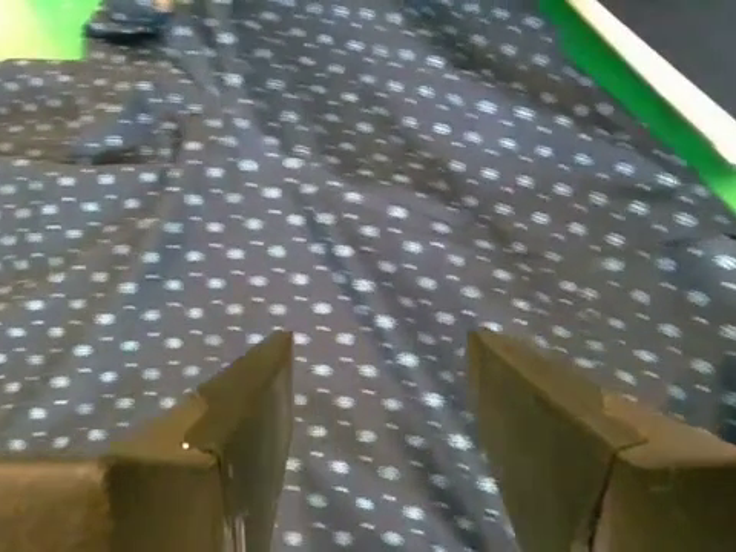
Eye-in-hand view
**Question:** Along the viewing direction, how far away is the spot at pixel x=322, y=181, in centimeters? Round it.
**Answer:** about 23 cm

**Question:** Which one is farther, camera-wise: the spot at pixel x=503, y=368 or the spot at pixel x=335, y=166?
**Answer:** the spot at pixel x=335, y=166

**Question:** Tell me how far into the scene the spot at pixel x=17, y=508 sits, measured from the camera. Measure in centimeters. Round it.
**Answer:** about 3 cm

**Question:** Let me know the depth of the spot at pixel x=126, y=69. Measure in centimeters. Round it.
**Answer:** about 25 cm

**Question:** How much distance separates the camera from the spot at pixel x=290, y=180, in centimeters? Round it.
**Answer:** about 23 cm

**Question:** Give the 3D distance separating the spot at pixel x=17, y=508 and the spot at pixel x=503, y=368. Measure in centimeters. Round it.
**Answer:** about 7 cm

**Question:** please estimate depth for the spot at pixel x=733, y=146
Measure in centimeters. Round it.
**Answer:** about 23 cm

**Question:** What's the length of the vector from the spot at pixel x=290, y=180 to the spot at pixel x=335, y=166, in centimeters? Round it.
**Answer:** about 2 cm

